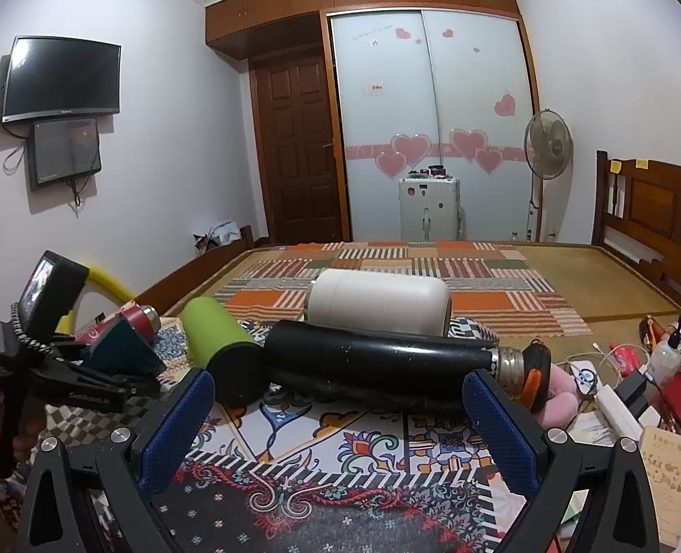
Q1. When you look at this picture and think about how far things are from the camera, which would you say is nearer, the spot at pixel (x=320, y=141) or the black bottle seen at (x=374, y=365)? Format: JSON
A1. {"answer": "black bottle seen at (x=374, y=365)"}

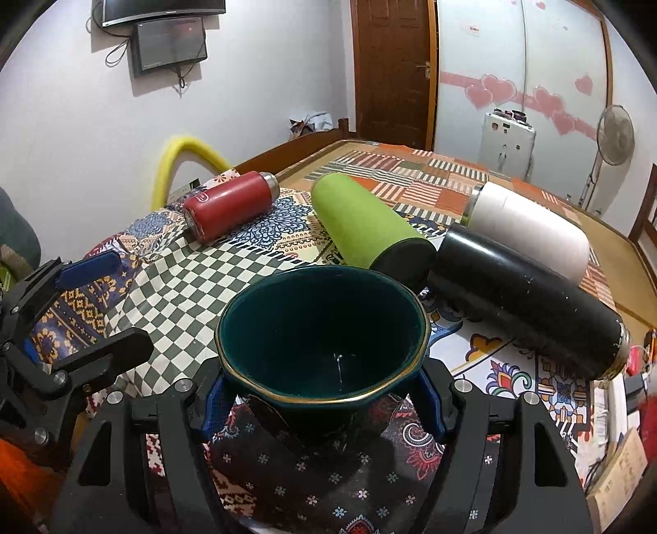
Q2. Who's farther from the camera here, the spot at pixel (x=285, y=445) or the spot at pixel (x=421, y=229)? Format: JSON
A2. {"answer": "spot at pixel (x=421, y=229)"}

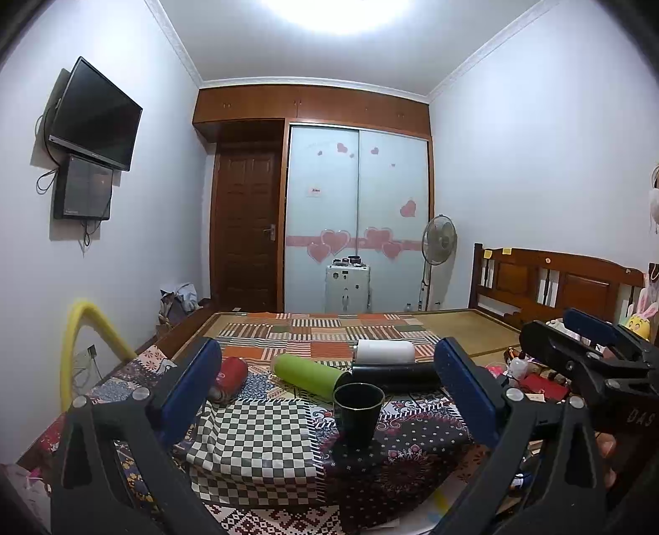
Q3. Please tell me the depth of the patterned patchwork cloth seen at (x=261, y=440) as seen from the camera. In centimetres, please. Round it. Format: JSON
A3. {"answer_cm": 32}

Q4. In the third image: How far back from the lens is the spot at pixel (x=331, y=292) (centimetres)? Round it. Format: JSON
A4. {"answer_cm": 215}

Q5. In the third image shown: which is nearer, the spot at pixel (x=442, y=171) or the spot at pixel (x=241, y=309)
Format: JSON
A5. {"answer": "spot at pixel (x=442, y=171)"}

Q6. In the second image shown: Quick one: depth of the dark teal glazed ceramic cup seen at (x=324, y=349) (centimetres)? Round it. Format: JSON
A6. {"answer_cm": 14}

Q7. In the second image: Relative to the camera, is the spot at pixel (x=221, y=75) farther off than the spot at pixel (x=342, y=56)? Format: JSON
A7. {"answer": false}

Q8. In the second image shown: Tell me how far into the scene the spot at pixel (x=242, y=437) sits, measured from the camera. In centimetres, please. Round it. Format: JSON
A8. {"answer_cm": 13}

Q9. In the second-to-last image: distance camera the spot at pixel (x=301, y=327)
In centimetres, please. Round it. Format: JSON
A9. {"answer_cm": 13}

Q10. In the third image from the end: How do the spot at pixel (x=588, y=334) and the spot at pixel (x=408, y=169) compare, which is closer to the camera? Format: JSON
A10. {"answer": "spot at pixel (x=588, y=334)"}

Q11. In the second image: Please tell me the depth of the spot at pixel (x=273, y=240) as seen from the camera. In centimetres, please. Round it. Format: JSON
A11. {"answer_cm": 29}

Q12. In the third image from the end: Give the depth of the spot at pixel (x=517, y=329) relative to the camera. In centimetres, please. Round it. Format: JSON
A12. {"answer_cm": 62}

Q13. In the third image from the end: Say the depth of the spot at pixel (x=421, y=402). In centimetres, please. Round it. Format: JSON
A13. {"answer_cm": 20}

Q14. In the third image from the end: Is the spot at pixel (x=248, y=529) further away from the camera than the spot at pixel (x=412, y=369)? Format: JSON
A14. {"answer": false}

